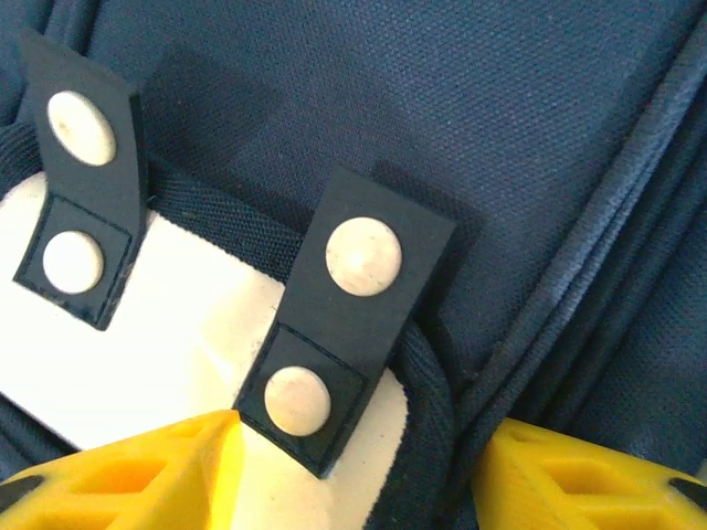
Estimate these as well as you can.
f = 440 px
[request] Compute the depth of the point at (51, 171) in camera coordinates. [cm] Just the number.
[reply] 9.7
[request] Compute the depth of the point at (244, 274) in camera coordinates. [cm] Just the number.
[reply] 9.5
[request] Compute the depth of the point at (669, 46) in camera coordinates. [cm] Just the number.
[reply] 7.6
[request] Compute the depth of the point at (584, 62) in camera coordinates. [cm] Just the number.
[reply] 7.9
[request] Compute the depth of the point at (191, 447) in camera coordinates. [cm] Just the number.
[reply] 7.3
[request] Compute the depth of the point at (309, 478) in camera coordinates. [cm] Just the number.
[reply] 9.1
[request] Depth of the point at (572, 318) from the viewer? [cm] Just the number.
[reply] 8.3
[request] How far off is the point at (584, 62) from the point at (572, 318)? [cm] Just the number.
[reply] 4.8
